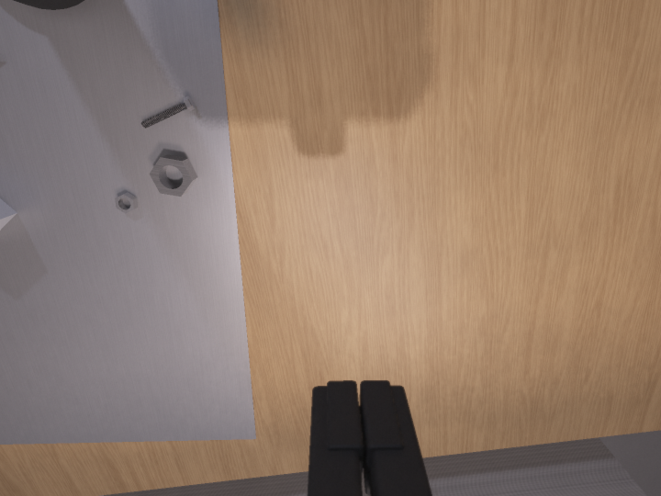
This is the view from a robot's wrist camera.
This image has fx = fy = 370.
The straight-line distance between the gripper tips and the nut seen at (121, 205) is 24.3 centimeters.
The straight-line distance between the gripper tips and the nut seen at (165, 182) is 22.0 centimeters.
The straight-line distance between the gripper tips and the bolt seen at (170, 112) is 22.7 centimeters.
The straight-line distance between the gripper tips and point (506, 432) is 35.0 centimeters.
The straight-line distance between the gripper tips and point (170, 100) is 23.5 centimeters.
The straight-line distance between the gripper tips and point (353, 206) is 18.9 centimeters.
